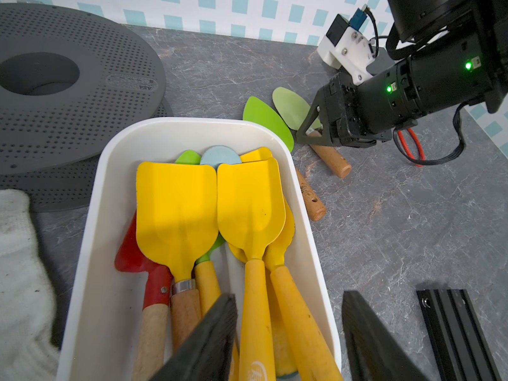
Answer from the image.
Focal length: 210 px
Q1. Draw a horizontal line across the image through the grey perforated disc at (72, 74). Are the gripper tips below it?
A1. yes

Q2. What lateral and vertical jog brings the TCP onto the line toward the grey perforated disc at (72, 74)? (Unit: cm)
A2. 21.8 cm left, 8.4 cm up

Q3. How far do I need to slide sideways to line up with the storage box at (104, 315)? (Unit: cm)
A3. 12.3 cm left

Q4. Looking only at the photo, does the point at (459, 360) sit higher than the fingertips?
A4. no

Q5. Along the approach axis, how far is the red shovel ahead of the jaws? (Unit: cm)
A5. 6.4 cm

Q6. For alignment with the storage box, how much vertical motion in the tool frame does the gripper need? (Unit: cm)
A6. 5.0 cm down

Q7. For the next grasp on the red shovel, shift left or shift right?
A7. left

